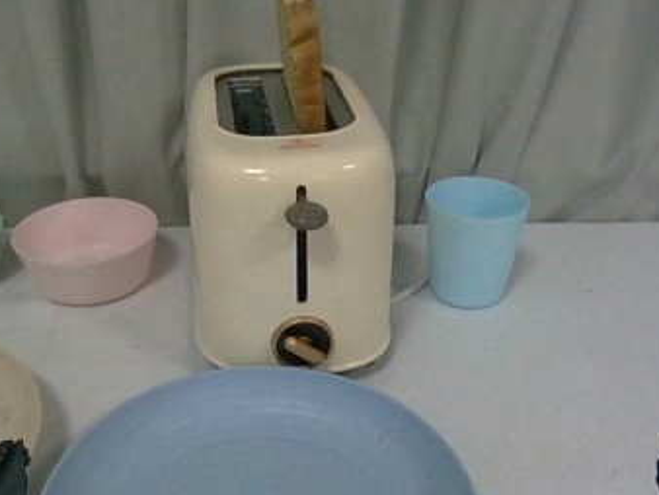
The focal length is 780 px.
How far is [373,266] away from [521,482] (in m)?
0.154

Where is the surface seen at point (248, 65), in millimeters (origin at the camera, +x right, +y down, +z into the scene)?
(-66, -147, 628)

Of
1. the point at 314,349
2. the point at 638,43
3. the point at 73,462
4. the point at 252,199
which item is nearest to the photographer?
the point at 73,462

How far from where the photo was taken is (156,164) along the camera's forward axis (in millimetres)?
673

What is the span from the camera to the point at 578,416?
51.0cm

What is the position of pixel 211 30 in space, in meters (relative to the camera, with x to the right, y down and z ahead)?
(-0.093, -0.170, 0.608)

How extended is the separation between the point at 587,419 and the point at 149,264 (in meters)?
0.347

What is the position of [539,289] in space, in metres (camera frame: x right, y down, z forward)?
(0.165, 0.034, 0.638)

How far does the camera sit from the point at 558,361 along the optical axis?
0.559m

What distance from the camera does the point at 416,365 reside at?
547 millimetres

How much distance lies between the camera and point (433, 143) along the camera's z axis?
67.8 centimetres

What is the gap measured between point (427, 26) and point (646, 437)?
0.344 metres

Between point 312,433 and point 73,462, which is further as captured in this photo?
point 312,433

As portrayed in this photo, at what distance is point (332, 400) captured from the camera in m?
0.478

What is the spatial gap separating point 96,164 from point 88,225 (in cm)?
5.6

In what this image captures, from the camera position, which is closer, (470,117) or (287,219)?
(287,219)

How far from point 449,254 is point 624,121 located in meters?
0.219

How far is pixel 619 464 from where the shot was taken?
473 mm

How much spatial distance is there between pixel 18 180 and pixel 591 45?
0.496 metres

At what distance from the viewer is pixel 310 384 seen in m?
0.483

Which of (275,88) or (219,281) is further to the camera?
(275,88)

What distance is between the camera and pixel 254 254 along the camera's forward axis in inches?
18.42

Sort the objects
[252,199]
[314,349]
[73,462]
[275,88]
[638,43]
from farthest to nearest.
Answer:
[638,43], [275,88], [314,349], [252,199], [73,462]
